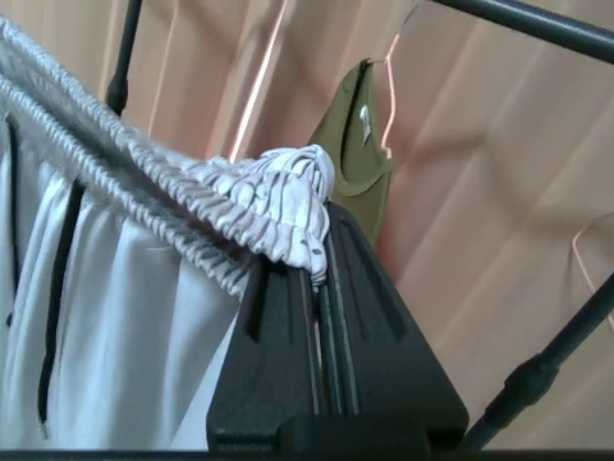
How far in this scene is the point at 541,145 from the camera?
1.828 feet

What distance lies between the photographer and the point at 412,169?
626 mm

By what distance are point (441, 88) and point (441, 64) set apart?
3.1 cm

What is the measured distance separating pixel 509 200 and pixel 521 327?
0.658 feet

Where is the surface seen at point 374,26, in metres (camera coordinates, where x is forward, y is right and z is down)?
(0.571, 0.091, -0.277)

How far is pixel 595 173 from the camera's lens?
1.787ft

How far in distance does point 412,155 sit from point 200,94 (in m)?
0.364

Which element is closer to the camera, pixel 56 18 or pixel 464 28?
pixel 464 28

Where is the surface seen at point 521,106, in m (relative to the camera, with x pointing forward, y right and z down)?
(0.553, 0.276, -0.159)

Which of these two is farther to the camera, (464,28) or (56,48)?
(56,48)

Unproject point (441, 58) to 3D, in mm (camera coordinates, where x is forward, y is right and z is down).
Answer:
(561, 178, -228)

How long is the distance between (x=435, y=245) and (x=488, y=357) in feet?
0.679

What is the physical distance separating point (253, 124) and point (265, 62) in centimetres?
9.9

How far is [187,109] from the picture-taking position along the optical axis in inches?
27.74

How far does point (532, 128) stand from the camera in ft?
1.820

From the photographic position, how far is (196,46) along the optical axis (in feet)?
2.148

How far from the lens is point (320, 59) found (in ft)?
2.006

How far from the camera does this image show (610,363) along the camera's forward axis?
628 millimetres

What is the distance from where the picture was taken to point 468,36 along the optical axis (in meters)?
0.543

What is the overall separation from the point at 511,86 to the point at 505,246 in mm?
219
